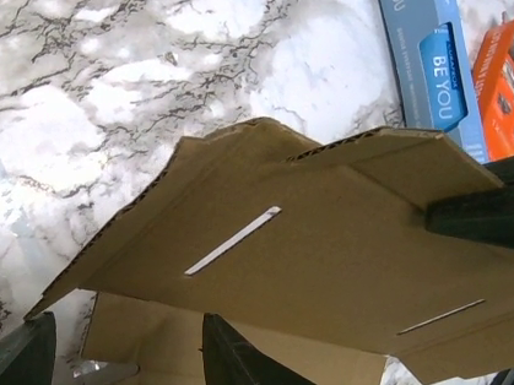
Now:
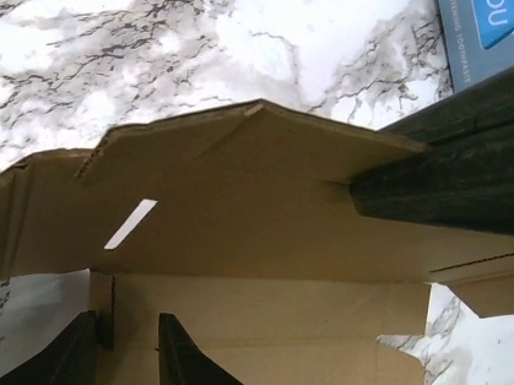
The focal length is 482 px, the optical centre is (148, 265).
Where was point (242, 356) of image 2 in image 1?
hidden
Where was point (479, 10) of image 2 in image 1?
[432, 105]
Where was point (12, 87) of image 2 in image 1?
[104, 135]
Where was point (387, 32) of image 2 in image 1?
[366, 115]
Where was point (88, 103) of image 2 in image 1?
[159, 153]
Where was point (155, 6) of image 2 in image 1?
[207, 80]
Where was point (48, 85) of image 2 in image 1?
[130, 135]
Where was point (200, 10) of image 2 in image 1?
[238, 86]
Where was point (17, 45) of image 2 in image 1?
[109, 101]
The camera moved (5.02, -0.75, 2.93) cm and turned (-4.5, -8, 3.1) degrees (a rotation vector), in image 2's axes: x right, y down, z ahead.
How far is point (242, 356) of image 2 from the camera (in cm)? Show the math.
Match in image 1: hidden, so can't triangulate
Depth by eye ~ 18.3 cm
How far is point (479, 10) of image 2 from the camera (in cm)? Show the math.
Match in image 1: (432, 105)
Lens distortion: small
Without the rotation = (432, 105) rotated by (4.5, 8, -3.1) degrees = (532, 23)
Parallax in x = 532 - 479 = 53 px
Pixels from centre = 532 - 148 = 384 px
Depth = (focal length * move right - pixels from centre * move ahead) / parallax = (482 * 5.02 - 384 * 2.93) / 53 = (2419.64 - 1125.12) / 53 = 1294.52 / 53 = 24.4 cm
